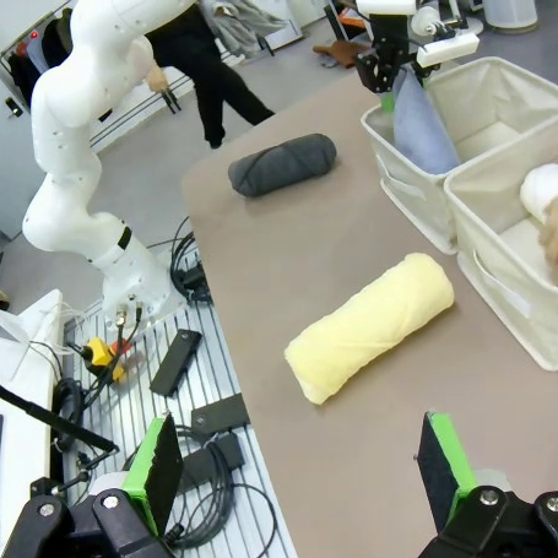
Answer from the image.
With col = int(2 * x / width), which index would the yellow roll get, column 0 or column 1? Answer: column 1
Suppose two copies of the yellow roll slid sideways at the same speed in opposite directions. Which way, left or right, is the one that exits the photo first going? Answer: right
